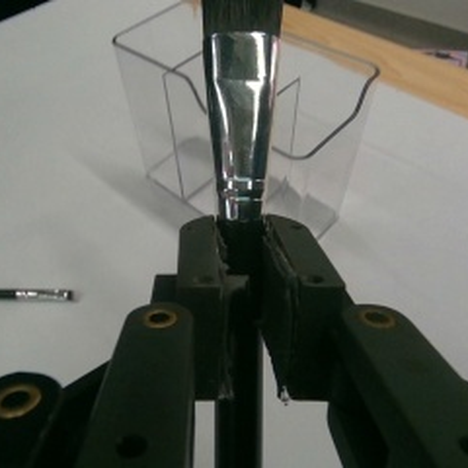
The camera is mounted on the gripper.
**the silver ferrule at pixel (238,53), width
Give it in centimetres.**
1.3cm

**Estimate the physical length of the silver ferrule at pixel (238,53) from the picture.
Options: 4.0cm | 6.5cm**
4.0cm

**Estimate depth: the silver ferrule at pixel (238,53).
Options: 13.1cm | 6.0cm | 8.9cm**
8.9cm

